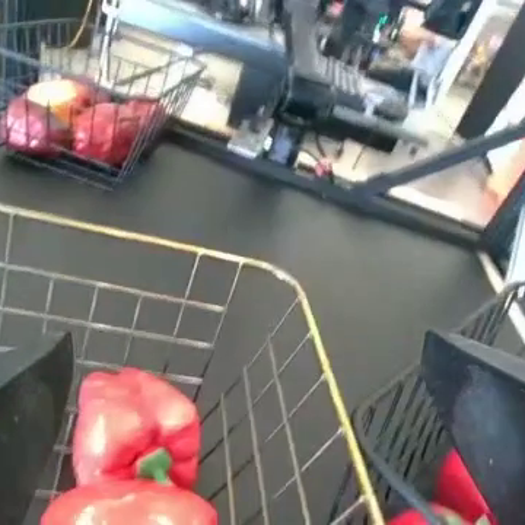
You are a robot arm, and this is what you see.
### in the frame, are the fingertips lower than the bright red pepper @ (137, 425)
No

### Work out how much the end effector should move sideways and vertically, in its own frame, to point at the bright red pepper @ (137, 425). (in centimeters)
Left: 4.6 cm, down: 10.2 cm

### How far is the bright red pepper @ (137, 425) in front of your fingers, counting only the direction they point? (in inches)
4.0 in

